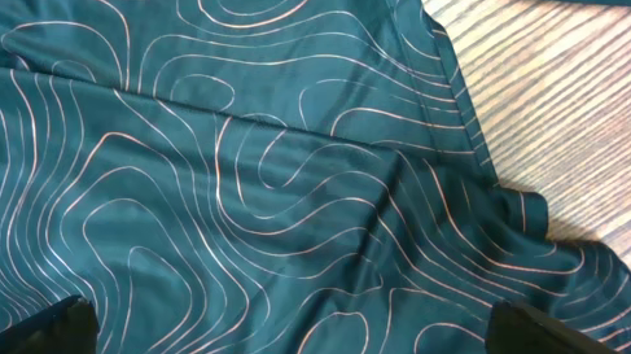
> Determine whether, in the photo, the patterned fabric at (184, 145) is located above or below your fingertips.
above
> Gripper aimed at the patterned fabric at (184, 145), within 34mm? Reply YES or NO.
NO
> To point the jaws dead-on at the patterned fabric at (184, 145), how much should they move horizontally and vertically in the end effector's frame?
left 2.9in, down 1.4in
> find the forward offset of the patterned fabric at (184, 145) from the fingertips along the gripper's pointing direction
roughly 7.5in
